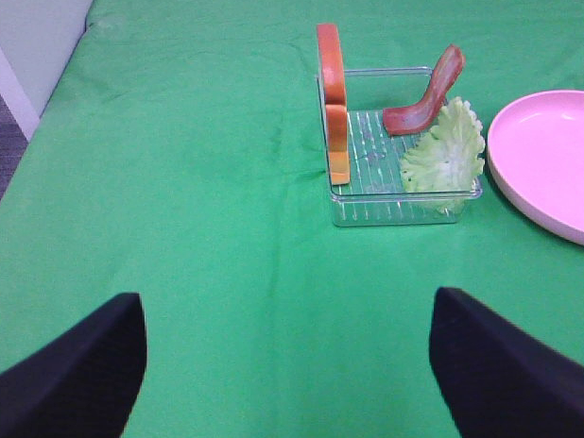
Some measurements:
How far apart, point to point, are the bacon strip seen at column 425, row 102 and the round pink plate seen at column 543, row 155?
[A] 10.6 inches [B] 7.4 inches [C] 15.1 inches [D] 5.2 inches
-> D
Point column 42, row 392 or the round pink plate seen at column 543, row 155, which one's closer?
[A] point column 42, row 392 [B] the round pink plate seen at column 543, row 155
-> A
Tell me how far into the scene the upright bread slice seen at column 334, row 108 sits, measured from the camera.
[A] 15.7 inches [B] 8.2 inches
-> A
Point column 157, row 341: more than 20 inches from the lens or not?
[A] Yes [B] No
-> B
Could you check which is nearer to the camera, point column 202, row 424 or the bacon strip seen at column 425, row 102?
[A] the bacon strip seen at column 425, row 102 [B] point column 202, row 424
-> B
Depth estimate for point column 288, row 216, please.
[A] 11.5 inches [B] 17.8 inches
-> B
